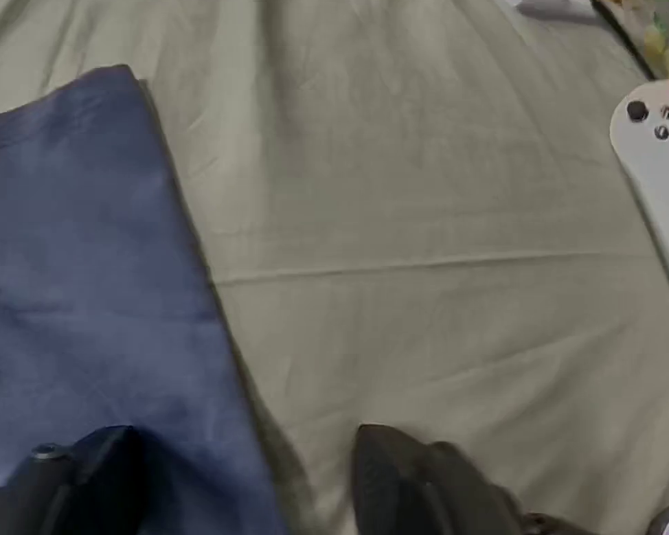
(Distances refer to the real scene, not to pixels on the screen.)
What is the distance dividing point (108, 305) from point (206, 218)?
1.59 inches

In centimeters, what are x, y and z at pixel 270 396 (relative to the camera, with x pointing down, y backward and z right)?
(3.5, -10.2, -1.6)

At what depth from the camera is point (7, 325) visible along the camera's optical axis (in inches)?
3.56

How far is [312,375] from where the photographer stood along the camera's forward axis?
10.7 centimetres

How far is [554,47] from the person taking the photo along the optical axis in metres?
0.213

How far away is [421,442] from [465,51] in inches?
7.23

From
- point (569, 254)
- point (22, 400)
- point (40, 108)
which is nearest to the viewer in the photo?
point (22, 400)

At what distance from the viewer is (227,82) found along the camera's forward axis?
0.450ft

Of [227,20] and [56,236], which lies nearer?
[56,236]

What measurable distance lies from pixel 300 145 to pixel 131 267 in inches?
2.79

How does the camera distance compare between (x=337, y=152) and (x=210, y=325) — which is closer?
(x=210, y=325)

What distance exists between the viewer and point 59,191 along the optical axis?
105mm

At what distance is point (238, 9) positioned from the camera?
15.7 centimetres

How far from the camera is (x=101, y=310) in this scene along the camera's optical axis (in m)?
0.097

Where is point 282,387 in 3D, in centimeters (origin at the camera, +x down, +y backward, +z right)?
(3.3, -10.3, -1.3)

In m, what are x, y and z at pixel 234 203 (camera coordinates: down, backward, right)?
(-0.020, -0.119, -0.031)

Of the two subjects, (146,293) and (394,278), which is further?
(394,278)

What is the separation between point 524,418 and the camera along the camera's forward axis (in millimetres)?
117

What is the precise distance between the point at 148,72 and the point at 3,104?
2.60 inches

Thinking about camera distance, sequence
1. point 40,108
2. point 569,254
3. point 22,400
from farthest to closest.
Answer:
point 569,254 > point 40,108 > point 22,400

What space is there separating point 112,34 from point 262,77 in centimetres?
7.7

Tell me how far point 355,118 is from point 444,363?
0.093 meters

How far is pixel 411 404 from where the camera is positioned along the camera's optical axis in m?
0.110
